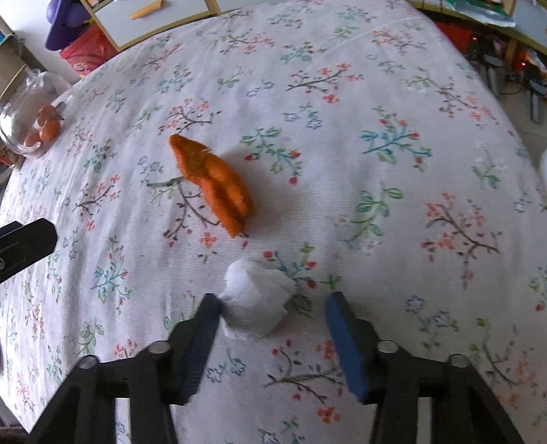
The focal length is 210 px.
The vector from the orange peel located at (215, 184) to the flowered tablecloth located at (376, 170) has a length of 4 inches.
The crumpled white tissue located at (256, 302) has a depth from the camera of 4 inches.
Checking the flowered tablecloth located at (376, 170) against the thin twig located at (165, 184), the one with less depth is the flowered tablecloth.
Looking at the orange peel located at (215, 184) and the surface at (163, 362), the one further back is the orange peel located at (215, 184).
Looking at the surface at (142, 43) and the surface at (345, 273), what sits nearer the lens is the surface at (345, 273).
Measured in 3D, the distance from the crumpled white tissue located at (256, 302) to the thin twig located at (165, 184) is 4 inches.
